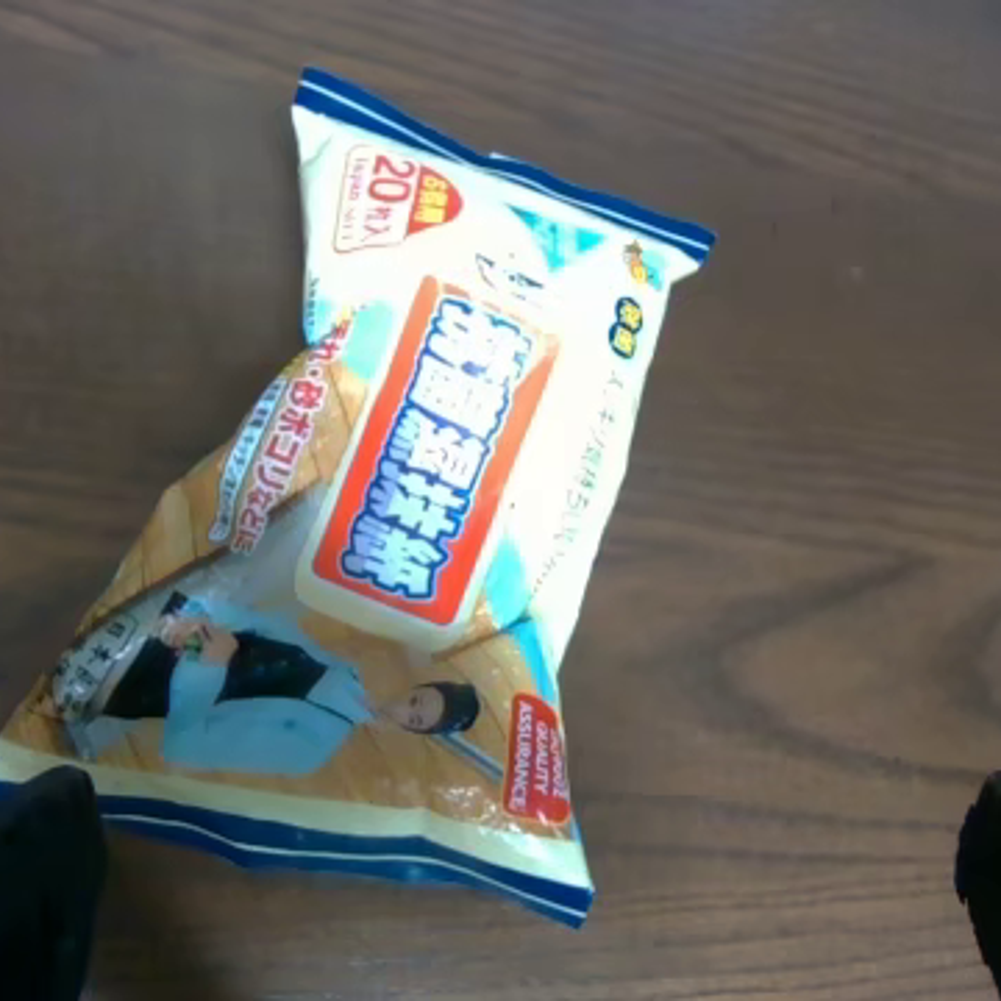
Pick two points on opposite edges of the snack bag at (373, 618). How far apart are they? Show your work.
True size ~ 20.4 cm
Endpoints: (272, 864), (555, 181)
Size in pixels = sqrt((555 - 272)**2 + (864 - 181)**2) = 739 px
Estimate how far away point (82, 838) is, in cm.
9.3
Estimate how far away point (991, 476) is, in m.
0.34
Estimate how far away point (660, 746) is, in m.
0.26
